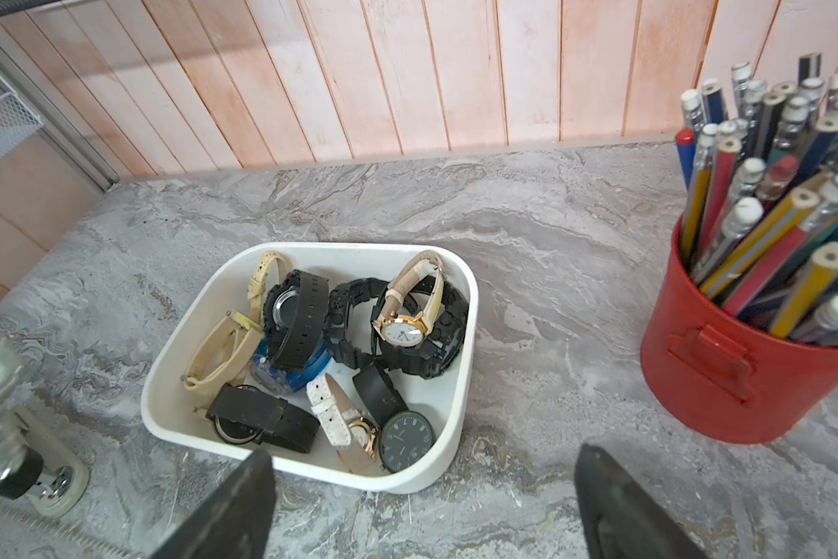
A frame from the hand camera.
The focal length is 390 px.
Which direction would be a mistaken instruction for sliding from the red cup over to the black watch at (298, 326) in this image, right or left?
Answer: right
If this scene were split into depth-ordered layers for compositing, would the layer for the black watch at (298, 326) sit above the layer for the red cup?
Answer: no
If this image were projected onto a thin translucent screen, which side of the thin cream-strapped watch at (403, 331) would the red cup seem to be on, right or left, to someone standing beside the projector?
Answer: right
